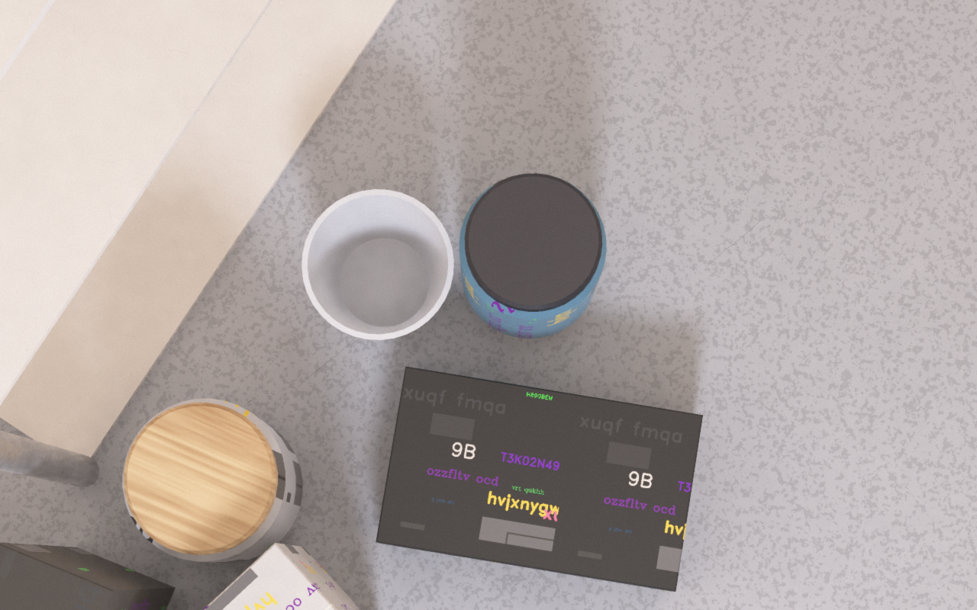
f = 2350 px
Is the separation between the cup @ (377,264) and the camera under 70 centimetres? (yes/no) -> no
Depth to the jar @ (531,255), please. Answer in centimetres. A rough figure will do. Tell me briefly. -> Roughly 120 centimetres.
Tell me the distance from the viewpoint to the box @ (540,479). Answer in centimetres. A rough figure will do. Tell me briefly. -> Around 126 centimetres.
I'd like the distance from the camera to point (532,368). Answer in centimetres. A rough figure will do. Tell me briefly. -> Roughly 132 centimetres from the viewpoint.
Estimate depth: point (24,431). Answer in centimetres. A rough figure will do. Tell me briefly. -> About 131 centimetres.
I need to know if point (859,406) is closer than 87 centimetres to the camera. (yes/no) -> no
The box @ (540,479) from point (532,368), distance (centimetres)? A rough figure will do. Tell me briefly. -> approx 9 centimetres
Would you say point (291,510) lies more than 200 centimetres from where the camera is? (yes/no) -> no
